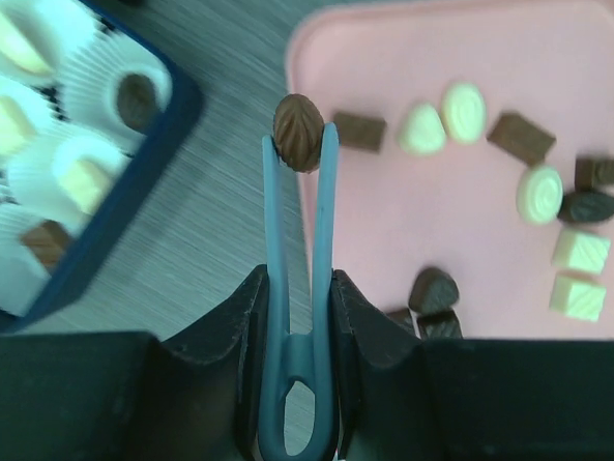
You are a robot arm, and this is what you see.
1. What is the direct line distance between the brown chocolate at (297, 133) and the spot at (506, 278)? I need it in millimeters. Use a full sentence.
The segment joining the brown chocolate at (297, 133) and the spot at (506, 278) has a length of 186 mm.
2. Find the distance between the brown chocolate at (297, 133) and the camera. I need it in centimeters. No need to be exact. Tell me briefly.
The depth of the brown chocolate at (297, 133) is 18 cm.
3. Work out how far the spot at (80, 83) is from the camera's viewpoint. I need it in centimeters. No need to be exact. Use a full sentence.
The spot at (80, 83) has a depth from the camera of 24 cm.
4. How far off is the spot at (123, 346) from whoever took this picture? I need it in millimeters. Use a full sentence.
In camera coordinates, the spot at (123, 346) has a depth of 34 mm.
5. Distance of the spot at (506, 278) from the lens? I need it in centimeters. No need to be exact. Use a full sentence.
In camera coordinates, the spot at (506, 278) has a depth of 27 cm.
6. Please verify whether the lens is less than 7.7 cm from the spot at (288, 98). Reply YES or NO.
NO
